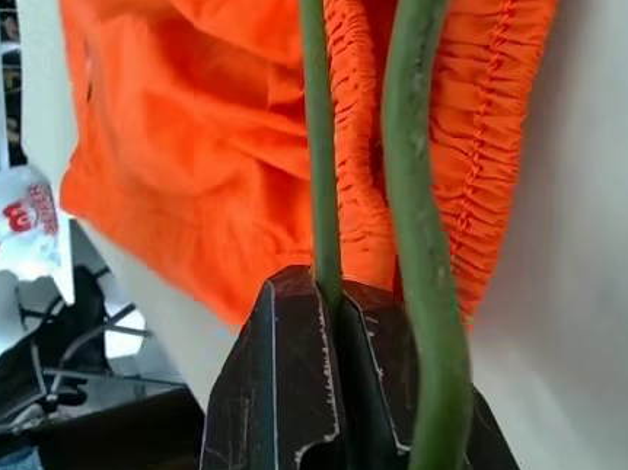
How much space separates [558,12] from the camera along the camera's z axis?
102mm

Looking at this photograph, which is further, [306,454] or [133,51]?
[133,51]

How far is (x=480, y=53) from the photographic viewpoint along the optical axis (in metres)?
0.105

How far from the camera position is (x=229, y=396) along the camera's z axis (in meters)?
0.065

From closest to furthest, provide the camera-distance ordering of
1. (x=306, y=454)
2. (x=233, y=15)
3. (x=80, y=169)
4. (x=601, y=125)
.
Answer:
(x=306, y=454)
(x=601, y=125)
(x=233, y=15)
(x=80, y=169)

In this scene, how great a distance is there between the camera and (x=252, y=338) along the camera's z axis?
7.0 cm

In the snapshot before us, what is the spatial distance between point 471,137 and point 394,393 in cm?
6.3

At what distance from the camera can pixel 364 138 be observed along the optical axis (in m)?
0.115

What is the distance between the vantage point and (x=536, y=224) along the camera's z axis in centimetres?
11.0

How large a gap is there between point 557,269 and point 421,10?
58mm

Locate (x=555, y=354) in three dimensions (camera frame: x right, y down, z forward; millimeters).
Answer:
(46, 23, 112)

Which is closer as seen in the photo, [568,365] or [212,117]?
[568,365]

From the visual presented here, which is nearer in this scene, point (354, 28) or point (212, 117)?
point (354, 28)

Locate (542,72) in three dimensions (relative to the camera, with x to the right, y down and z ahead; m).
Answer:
(0.041, -0.029, 0.105)

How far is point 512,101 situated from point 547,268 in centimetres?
3.2

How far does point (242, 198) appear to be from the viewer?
6.92 inches

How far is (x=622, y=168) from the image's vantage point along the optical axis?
98 mm

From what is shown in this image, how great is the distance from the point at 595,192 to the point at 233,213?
0.353 feet

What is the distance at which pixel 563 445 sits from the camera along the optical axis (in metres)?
0.114

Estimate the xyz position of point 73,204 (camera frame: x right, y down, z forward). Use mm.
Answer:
(-158, -20, 369)

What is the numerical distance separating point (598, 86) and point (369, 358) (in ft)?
0.218

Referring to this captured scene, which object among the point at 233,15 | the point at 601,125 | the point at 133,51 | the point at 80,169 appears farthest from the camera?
the point at 80,169
